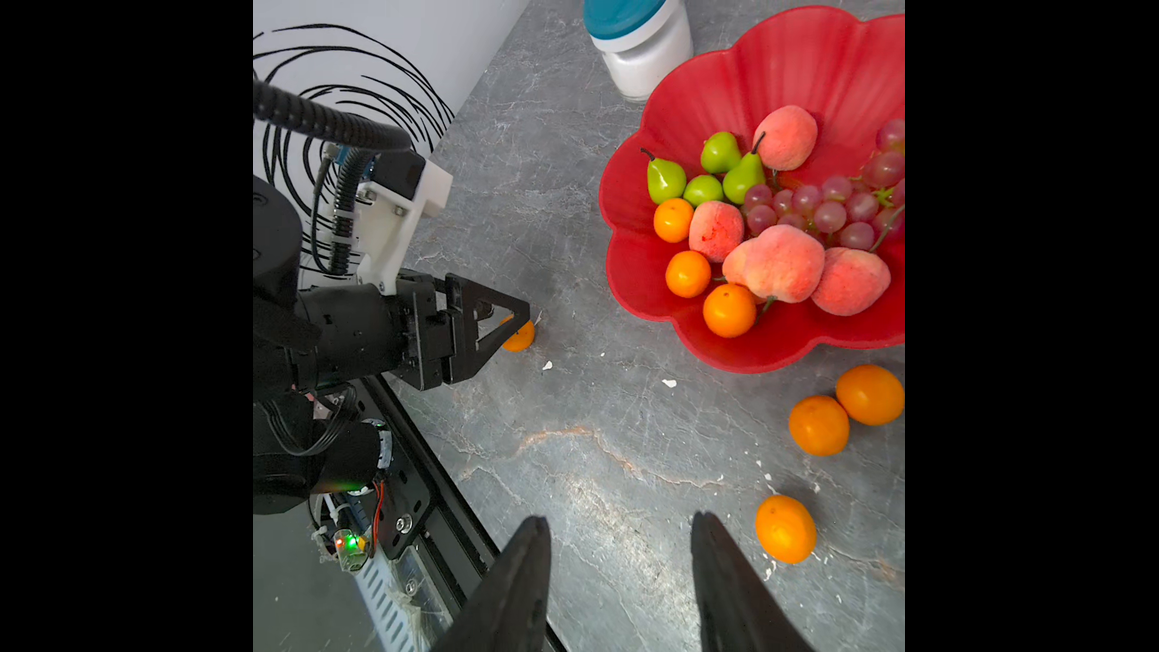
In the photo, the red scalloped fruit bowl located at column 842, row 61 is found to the right of the gripper.
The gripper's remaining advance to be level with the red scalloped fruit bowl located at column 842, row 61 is 9.8 in.
